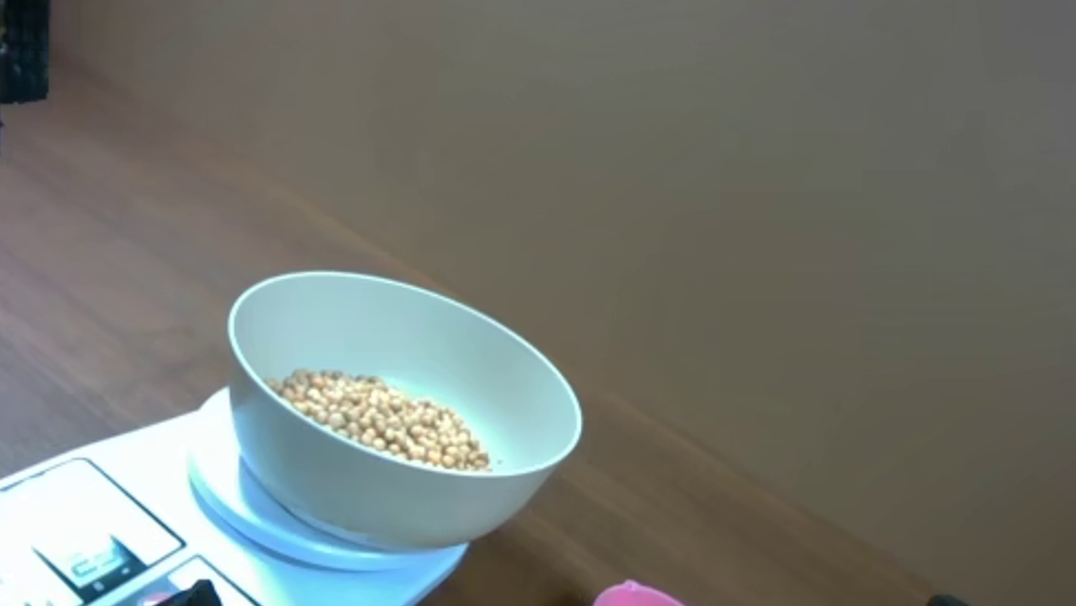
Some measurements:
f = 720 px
Depth comparison of the bowl at pixel <361, 324> and the scale: the farther is the bowl.
The true width of the bowl at pixel <361, 324> is 16.0 centimeters.
